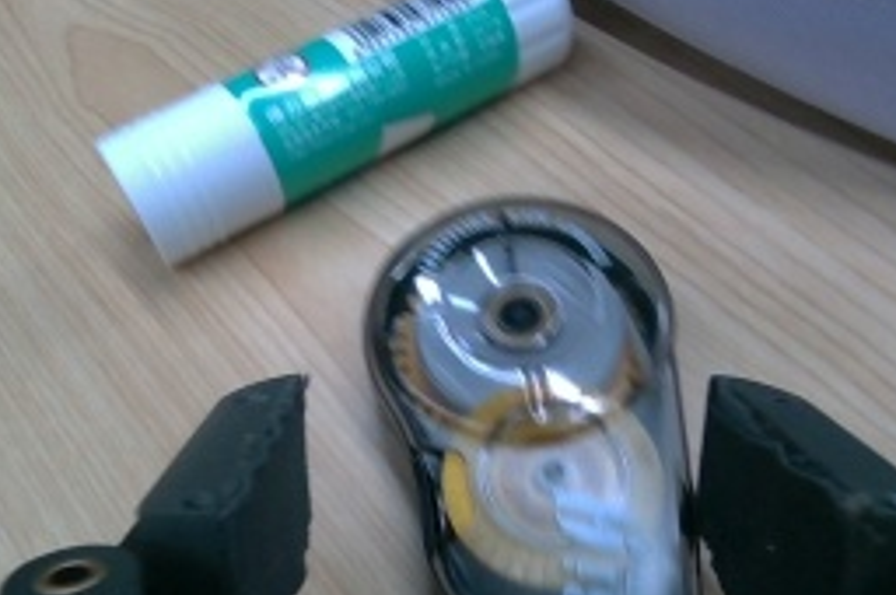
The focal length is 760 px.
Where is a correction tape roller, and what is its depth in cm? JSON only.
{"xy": [544, 474], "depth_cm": 9.3}
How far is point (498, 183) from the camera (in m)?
0.156
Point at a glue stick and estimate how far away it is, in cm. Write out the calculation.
Pixel: (341, 99)
Opposite edges: (317, 41), (376, 160)
Size in pixels = sqrt((376 - 317)**2 + (160 - 41)**2) = 133 px
Real size ~ 2.4 cm
Distance = focal length * real size / size in pixels = 760 * 2.4 / 133 = 13.7 cm
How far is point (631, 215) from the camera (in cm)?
14.9
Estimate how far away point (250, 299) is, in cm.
14.5
